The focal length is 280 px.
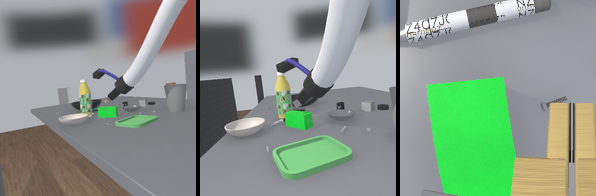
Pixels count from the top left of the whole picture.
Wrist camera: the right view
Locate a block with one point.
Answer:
(473, 138)

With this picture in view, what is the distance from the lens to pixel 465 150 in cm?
13.3

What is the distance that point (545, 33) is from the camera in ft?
0.60

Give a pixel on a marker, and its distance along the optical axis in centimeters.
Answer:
(470, 18), 16.8 centimeters

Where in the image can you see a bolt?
(546, 105)

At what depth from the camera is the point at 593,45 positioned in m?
0.18

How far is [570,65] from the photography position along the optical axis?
18.2 centimetres

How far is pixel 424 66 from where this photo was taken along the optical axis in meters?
0.18
